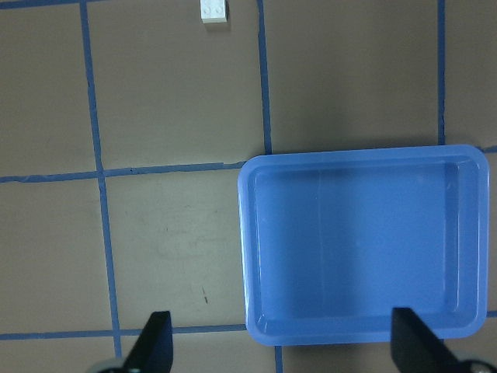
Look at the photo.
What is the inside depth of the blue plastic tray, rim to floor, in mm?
32

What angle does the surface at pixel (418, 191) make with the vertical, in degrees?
89

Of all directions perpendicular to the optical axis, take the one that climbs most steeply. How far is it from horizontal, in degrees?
6

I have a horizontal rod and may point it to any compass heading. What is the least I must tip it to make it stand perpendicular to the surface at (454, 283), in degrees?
68

